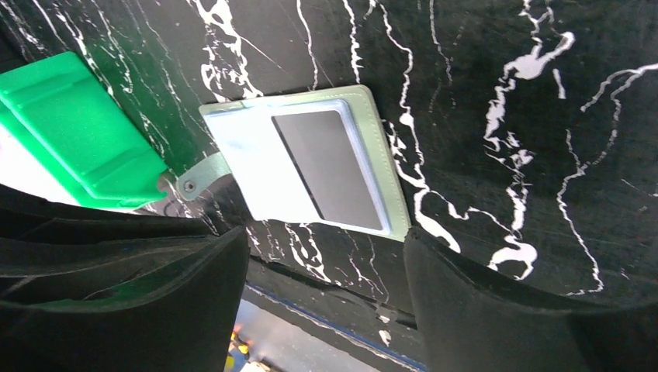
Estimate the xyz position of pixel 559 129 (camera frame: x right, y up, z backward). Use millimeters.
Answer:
(88, 23, -127)

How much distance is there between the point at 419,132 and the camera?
0.165 m

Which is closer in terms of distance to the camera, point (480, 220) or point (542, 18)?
point (542, 18)

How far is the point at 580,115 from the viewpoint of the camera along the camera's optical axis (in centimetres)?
12.1

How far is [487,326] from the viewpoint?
7.0 centimetres

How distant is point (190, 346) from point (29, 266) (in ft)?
0.308

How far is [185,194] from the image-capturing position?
277 millimetres

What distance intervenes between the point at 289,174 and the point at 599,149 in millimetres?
169

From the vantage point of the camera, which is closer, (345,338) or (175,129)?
(175,129)

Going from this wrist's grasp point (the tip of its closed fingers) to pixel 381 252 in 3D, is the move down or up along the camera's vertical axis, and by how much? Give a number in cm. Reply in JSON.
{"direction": "down", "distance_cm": 2.8}

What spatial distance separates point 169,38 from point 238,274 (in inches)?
7.45

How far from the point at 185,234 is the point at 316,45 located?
0.420ft

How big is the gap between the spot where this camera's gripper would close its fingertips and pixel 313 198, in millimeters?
86

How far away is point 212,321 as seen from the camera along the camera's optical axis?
103 mm

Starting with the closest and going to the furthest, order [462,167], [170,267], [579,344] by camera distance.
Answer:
[579,344] < [170,267] < [462,167]

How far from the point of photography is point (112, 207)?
0.422m

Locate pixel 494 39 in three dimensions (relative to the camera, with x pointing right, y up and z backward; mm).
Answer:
(60, 55, -122)

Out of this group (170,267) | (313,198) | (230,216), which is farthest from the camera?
(230,216)

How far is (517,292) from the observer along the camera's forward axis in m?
0.076

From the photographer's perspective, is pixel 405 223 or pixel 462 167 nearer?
pixel 462 167

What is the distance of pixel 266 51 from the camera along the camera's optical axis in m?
0.190

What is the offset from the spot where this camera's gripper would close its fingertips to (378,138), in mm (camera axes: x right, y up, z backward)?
(32, 44, -21)

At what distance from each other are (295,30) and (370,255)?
0.538ft

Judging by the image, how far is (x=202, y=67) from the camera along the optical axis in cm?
23.3

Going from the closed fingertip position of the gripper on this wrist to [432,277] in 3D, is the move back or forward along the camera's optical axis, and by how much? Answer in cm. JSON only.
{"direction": "back", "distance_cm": 4.2}

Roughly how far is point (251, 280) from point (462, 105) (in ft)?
1.332

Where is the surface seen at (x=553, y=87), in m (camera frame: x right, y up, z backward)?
(0.081, 0.037, -0.120)
